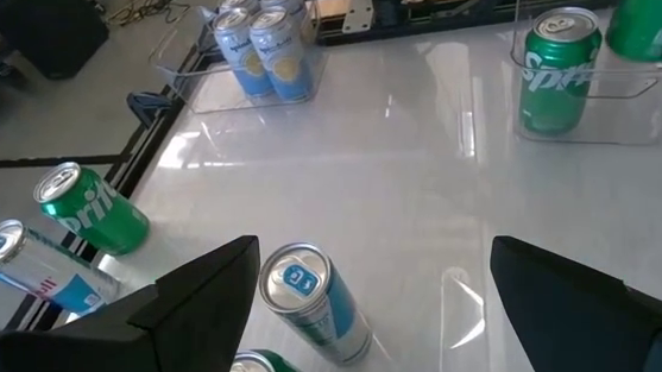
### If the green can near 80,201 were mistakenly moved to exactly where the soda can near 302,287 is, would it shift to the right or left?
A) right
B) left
A

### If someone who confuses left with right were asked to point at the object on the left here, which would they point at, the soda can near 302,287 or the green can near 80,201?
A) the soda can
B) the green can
A

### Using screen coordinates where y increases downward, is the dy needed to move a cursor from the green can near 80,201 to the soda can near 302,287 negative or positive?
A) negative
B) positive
B

